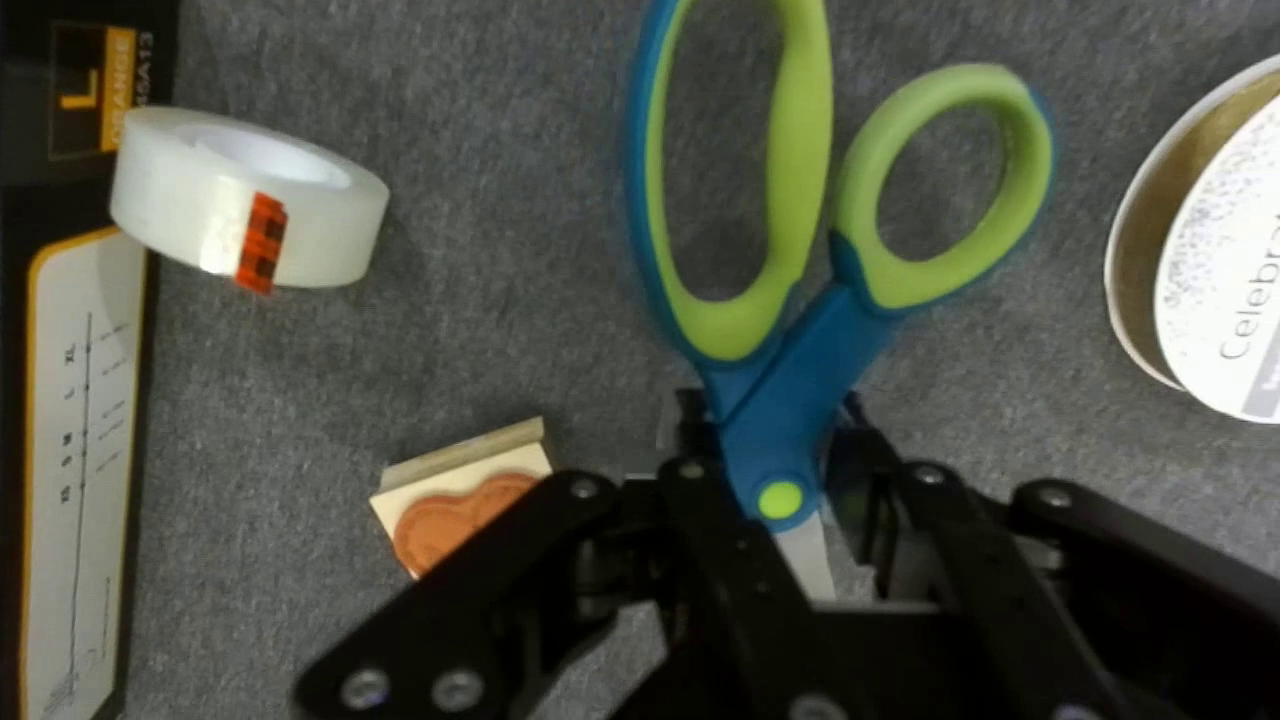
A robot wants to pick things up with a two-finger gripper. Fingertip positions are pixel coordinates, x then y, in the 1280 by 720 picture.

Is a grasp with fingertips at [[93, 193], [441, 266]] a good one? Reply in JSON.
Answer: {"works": false, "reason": "blocked"}

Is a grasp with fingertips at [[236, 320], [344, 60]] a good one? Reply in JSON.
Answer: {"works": true}

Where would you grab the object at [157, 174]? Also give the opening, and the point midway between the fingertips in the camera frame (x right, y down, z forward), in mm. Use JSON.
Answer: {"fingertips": [[242, 322], [292, 30]], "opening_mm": 73, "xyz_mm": [-90, -42, 176]}

